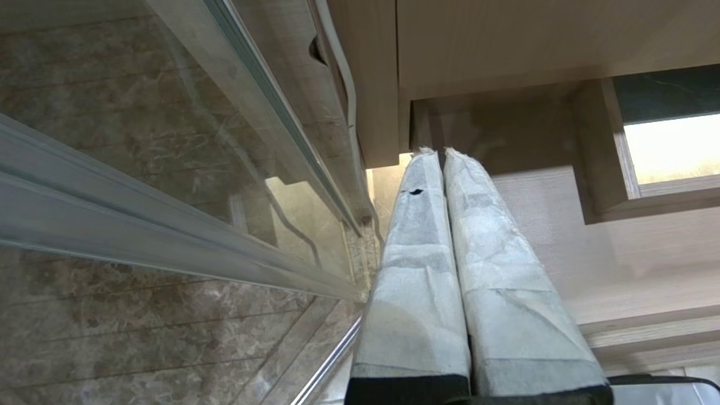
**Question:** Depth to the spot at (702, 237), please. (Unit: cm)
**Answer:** 71 centimetres

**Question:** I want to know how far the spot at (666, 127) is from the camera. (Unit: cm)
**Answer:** 76 centimetres

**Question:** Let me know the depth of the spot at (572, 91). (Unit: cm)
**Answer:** 72 centimetres

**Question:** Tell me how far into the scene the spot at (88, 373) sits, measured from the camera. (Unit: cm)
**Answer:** 94 centimetres

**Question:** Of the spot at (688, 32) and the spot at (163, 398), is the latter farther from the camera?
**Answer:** yes

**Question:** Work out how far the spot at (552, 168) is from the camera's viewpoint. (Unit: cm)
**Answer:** 74 centimetres

